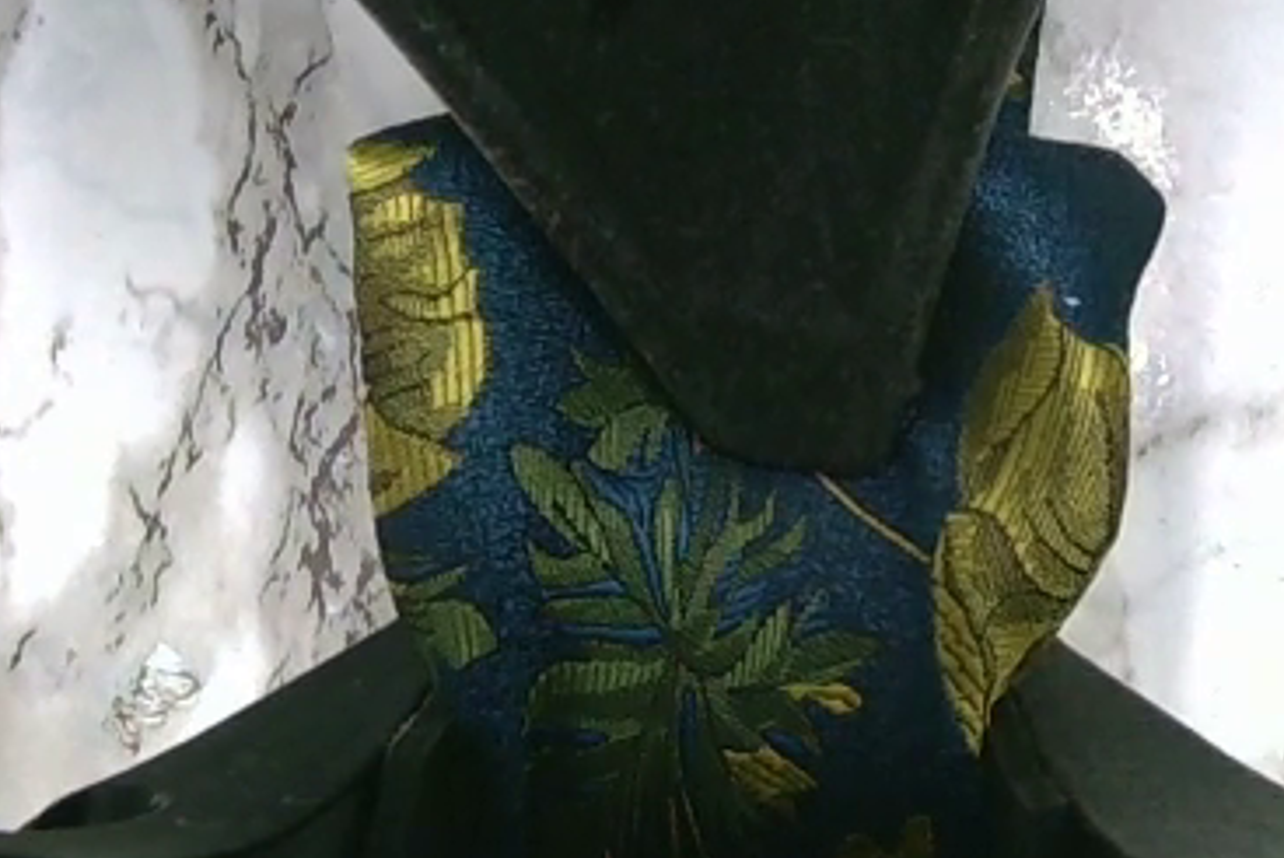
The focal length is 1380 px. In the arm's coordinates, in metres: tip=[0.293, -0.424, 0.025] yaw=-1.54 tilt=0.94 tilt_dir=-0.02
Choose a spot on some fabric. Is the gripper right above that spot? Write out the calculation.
Fabric: at (725, 674)
Spot straight below the gripper: (752, 567)
Error right in the picture: about -0.003 m
Error up in the picture: about -0.004 m
Picture right, in the arm's axes = (cos(yaw), sin(yaw)) = (cos(-1.54), sin(-1.54)) = (0.031, -1.000)
Picture up, in the arm's axes = (-sin(yaw), cos(yaw)) = (1.000, 0.031)
Move = error right * picture right + error up * picture up = -0.003 * (0.031, -1.000) + (-0.004) * (1.000, 0.031) = (-0.004, 0.003) m
New position = tip + move = (0.293, -0.424) + (-0.004, 0.003) = (0.289, -0.421) m
Distance to move = sqrt((-0.004)^2 + 0.003^2) = 0.005 m
Lined up (within 0.02 m)? 0.005 < 0.02, so yes
